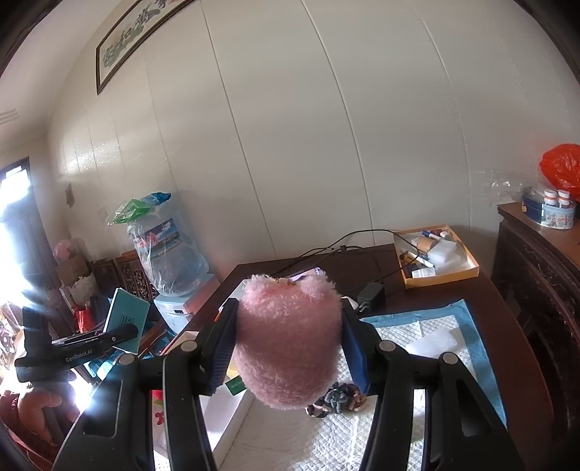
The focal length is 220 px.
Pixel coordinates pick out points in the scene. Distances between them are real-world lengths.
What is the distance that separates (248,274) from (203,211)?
0.360 metres

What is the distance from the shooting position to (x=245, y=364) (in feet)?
0.343

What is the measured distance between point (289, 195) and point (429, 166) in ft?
1.655

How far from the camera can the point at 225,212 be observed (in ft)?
2.950

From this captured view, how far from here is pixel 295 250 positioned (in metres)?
0.879

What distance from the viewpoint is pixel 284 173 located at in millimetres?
760

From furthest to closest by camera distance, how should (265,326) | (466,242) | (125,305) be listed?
(466,242) → (125,305) → (265,326)

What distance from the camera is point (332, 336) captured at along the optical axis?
10.0 cm

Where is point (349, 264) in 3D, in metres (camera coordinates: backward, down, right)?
(-0.689, 0.061, 0.194)

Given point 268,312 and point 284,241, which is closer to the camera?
point 268,312

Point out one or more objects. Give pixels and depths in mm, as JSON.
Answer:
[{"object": "pink plush toy", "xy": [288, 341], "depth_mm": 97}, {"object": "quilted mat", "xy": [417, 330], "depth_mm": 361}]

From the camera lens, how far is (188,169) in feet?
2.835

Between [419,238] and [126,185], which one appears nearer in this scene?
[419,238]

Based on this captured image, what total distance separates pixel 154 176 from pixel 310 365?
114.6cm

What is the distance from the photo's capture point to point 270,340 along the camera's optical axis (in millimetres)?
98

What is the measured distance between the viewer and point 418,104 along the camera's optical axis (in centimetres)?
51.7

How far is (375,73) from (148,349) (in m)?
1.493

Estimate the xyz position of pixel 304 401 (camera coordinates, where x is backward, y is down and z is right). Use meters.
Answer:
(-0.098, 0.084, 0.009)
